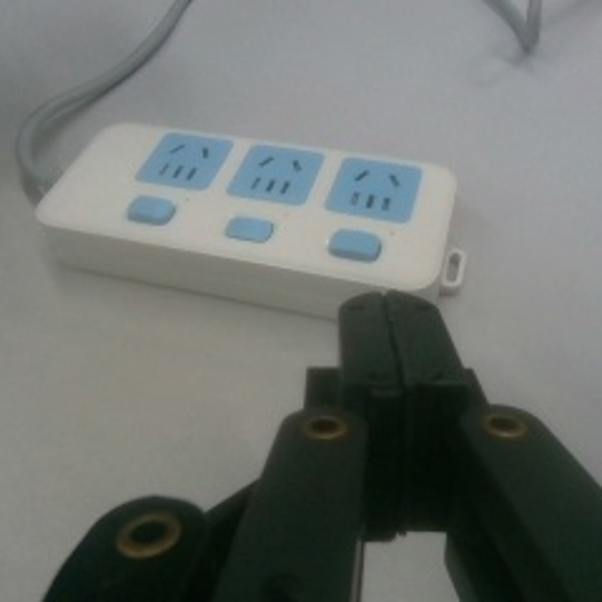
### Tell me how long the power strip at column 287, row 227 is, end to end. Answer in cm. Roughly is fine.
roughly 17 centimeters

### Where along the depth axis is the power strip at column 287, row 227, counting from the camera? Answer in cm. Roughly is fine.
roughly 21 centimeters

